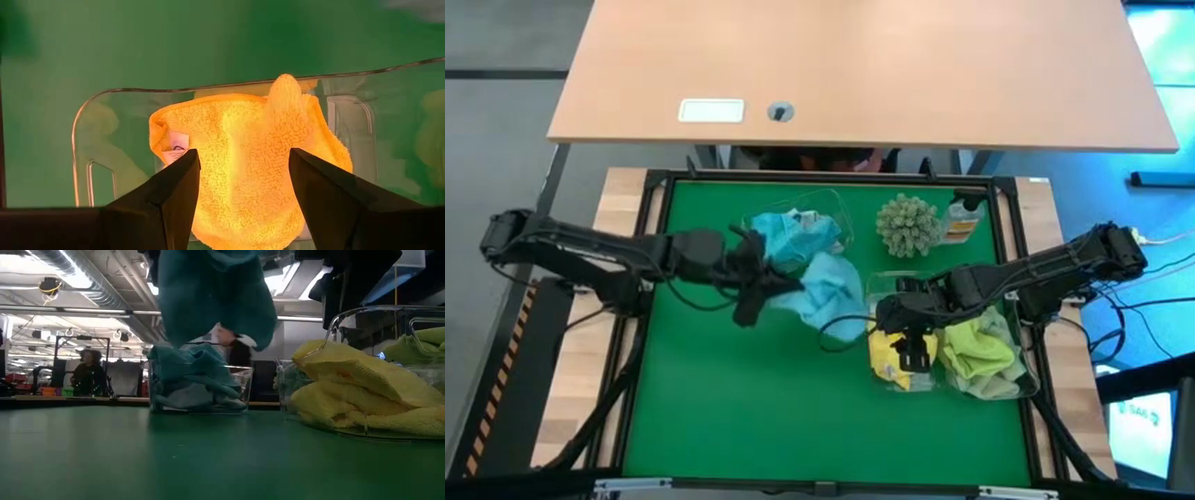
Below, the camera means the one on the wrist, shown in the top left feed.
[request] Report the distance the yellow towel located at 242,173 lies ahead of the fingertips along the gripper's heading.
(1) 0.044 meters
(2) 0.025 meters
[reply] (1) 0.044 meters
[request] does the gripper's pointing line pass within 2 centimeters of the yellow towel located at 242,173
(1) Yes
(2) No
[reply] (2) No
